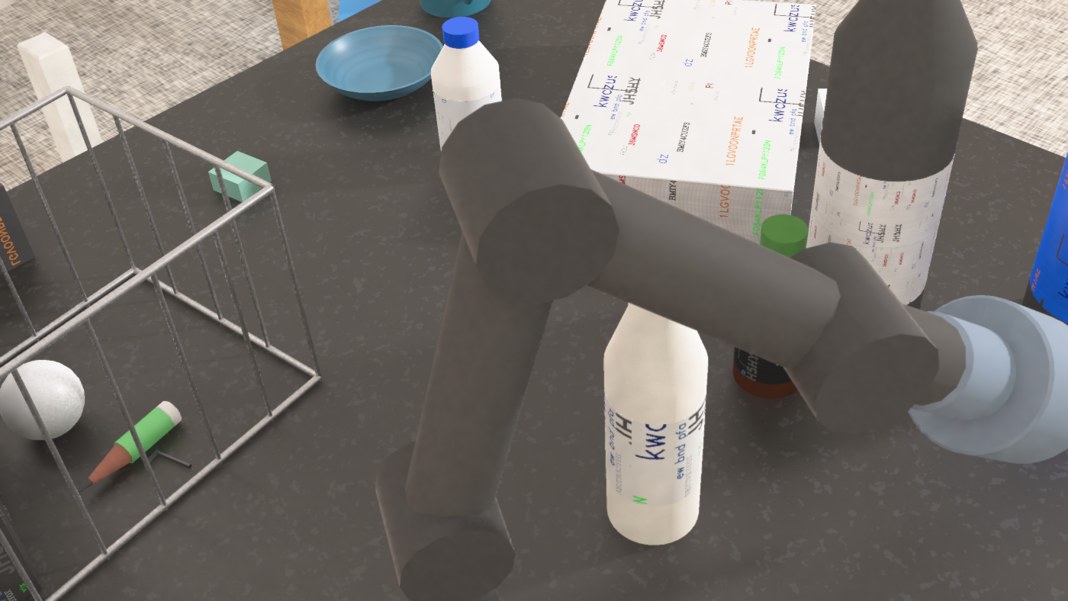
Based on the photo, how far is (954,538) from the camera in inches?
29.51

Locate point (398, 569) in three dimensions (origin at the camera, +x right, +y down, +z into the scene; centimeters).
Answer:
(-6.5, 12.9, 56.8)

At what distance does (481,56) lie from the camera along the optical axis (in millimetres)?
998

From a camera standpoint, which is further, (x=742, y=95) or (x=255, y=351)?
(x=742, y=95)

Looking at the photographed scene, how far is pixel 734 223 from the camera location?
95.9 cm

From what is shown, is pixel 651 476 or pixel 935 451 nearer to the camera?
pixel 651 476

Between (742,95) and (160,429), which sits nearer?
(160,429)

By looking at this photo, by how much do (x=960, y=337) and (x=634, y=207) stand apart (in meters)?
0.190

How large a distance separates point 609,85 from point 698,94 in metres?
0.079

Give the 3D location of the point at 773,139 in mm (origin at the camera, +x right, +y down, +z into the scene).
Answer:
(197, -133, 977)

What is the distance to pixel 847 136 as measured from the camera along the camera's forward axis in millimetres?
768

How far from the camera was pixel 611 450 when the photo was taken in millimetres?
721

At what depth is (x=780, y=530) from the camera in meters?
0.761

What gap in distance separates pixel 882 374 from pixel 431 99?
74.1 cm

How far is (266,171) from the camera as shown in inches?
41.88

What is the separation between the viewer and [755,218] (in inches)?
37.42

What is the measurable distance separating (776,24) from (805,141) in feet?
0.404
